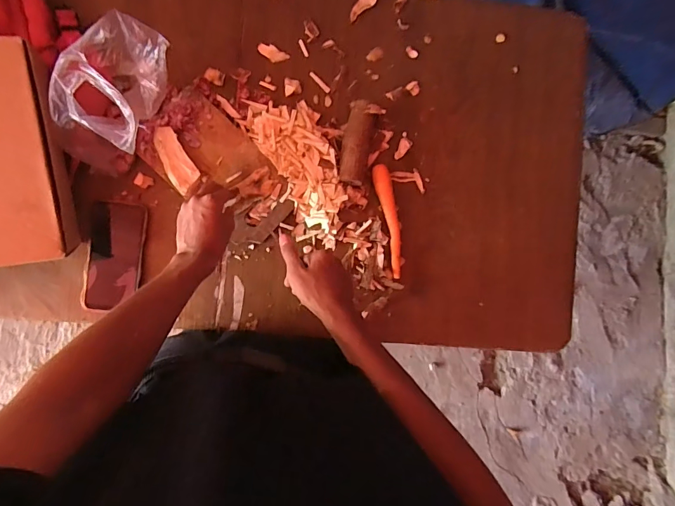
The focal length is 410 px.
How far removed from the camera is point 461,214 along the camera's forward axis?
0.73m

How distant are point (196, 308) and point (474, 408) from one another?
4.182 feet

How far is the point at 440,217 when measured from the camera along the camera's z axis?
2.368ft

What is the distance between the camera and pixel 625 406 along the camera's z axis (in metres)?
1.74

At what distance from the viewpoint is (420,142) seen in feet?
2.32

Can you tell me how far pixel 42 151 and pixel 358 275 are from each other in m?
0.47

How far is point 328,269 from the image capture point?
20.25 inches

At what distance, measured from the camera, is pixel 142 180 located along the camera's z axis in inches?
23.79

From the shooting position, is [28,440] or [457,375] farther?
[457,375]

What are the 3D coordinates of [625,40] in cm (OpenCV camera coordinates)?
(89.3, -66.8, 137.1)

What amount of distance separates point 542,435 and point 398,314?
1.27 m

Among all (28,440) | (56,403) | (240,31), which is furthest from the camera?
(240,31)

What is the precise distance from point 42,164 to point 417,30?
0.61 meters

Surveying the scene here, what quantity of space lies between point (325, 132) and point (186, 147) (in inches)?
8.63

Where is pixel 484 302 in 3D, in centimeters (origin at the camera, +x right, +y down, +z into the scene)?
(24.9, 8.6, 73.1)

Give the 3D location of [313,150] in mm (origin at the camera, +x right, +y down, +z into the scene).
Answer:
(-40, -161, 642)

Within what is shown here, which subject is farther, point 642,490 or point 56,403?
point 642,490

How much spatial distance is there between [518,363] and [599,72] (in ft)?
3.50

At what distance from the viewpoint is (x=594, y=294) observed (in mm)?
1679

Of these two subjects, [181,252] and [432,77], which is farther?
[432,77]

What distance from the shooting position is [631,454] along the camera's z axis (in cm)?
172.7

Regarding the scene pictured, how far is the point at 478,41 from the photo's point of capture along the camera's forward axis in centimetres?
73.6

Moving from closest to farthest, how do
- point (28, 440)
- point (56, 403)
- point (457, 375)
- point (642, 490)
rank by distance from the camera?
point (28, 440) → point (56, 403) → point (457, 375) → point (642, 490)
